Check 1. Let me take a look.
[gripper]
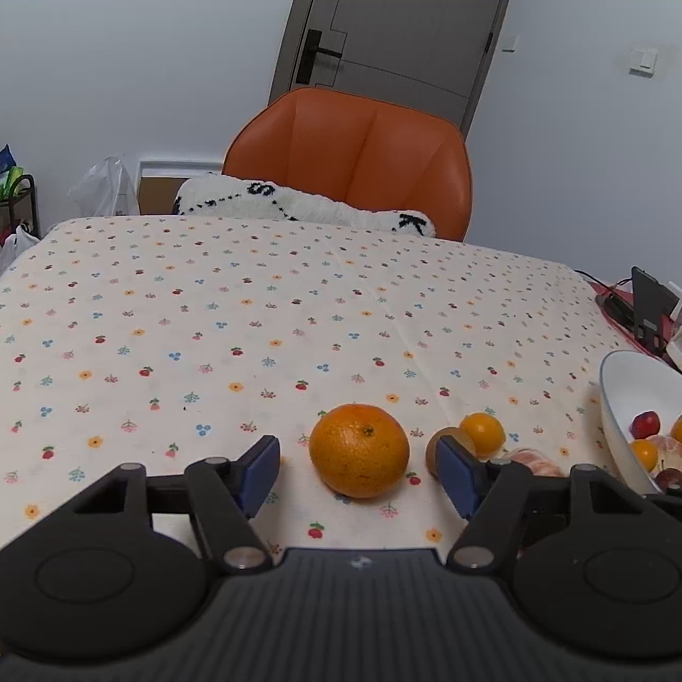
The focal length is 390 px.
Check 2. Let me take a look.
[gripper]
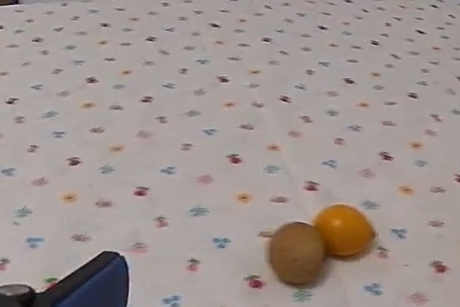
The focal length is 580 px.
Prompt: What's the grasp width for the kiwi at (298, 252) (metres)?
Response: Edge to edge, the kiwi at (298, 252) spans 0.025 m.

